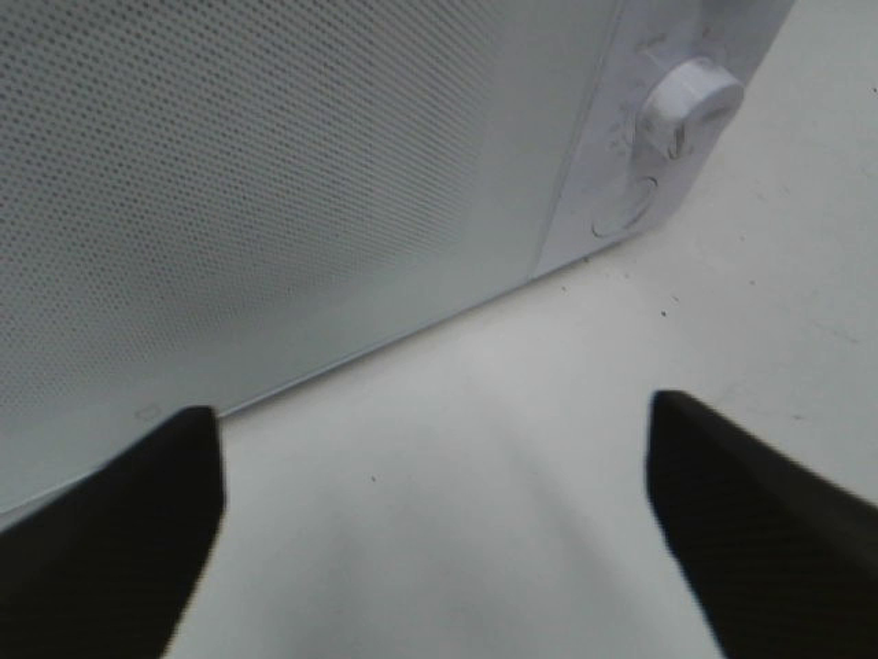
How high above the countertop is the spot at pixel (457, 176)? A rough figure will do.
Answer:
The spot at pixel (457, 176) is 5 inches above the countertop.
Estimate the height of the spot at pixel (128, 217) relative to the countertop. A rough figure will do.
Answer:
The spot at pixel (128, 217) is 6 inches above the countertop.
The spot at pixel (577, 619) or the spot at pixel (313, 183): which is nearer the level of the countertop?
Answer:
The one that's lower is the spot at pixel (577, 619).
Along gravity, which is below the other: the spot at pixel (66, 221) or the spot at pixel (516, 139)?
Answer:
Of the spot at pixel (66, 221) and the spot at pixel (516, 139), the spot at pixel (516, 139) is lower.
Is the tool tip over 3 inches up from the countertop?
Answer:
yes
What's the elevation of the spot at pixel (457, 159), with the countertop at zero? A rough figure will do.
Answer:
Relative to the countertop, the height of the spot at pixel (457, 159) is 5 inches.
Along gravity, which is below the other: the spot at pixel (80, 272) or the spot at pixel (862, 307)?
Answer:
Of the spot at pixel (80, 272) and the spot at pixel (862, 307), the spot at pixel (862, 307) is lower.
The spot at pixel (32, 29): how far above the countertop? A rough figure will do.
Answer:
Measured up from the countertop, the spot at pixel (32, 29) is at 8 inches.
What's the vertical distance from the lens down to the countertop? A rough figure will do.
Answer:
The lens's height over the countertop is 11 inches.
